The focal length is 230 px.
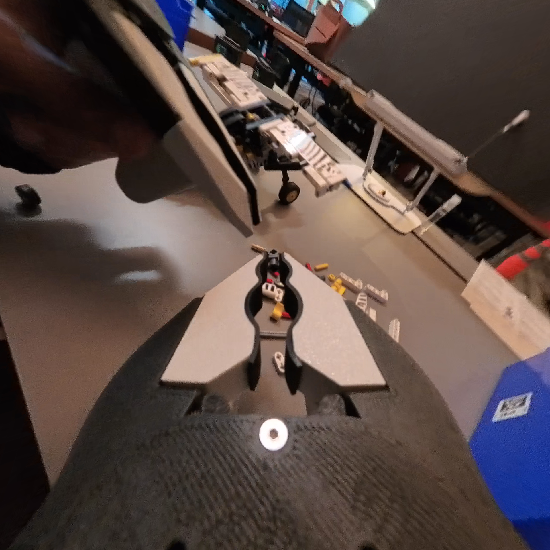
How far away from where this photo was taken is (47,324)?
0.13 metres

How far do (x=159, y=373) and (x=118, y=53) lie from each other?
11.1 centimetres

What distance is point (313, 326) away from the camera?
0.08 metres

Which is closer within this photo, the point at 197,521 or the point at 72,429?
the point at 197,521

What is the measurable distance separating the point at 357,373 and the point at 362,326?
0.02 metres

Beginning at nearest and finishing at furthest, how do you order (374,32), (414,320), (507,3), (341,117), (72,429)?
(72,429) → (414,320) → (507,3) → (374,32) → (341,117)

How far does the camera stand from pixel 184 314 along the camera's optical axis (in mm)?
87

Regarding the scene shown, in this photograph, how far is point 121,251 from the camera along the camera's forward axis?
181mm

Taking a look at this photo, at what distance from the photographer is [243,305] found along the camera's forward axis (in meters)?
0.09

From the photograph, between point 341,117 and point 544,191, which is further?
point 341,117

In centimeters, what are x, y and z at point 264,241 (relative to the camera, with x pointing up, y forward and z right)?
(3.8, 26.3, -1.2)

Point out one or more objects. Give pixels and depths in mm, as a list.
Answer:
- small dark connector (273, 258): 143 mm

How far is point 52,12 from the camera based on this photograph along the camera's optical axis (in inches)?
3.44

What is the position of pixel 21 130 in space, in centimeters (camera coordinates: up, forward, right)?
(7.2, 11.5, -12.6)

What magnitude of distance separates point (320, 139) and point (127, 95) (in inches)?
24.88

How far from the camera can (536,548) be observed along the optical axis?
0.12m

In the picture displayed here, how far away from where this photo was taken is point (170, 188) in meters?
0.12

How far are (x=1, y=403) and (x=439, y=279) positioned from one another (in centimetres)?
51.2
